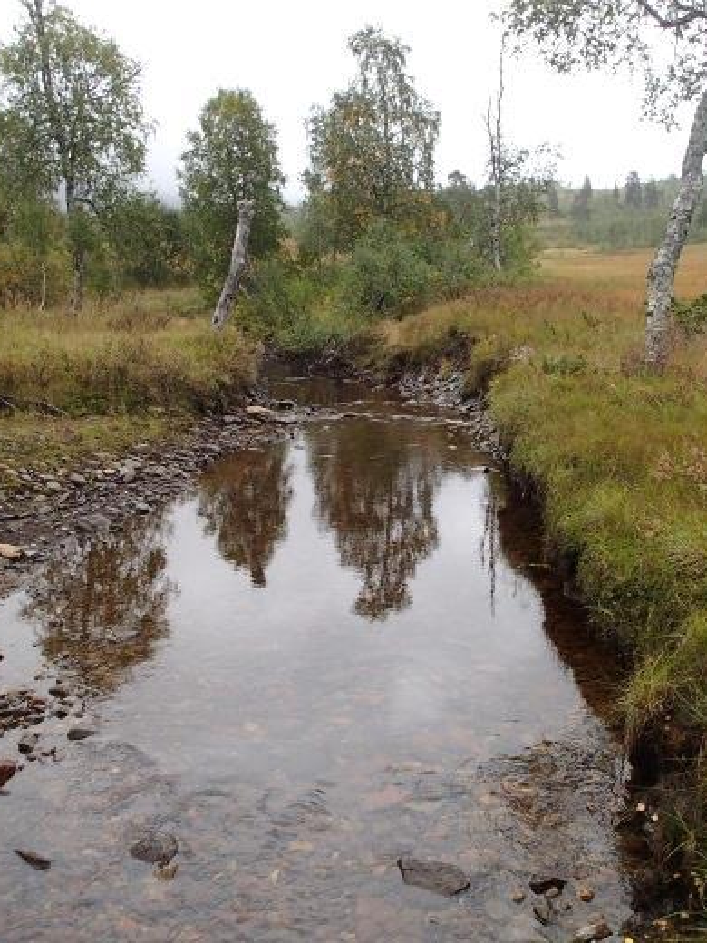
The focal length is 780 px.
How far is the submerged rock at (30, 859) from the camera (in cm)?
462.1
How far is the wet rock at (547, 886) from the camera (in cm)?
446.1
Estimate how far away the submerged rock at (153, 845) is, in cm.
475.4
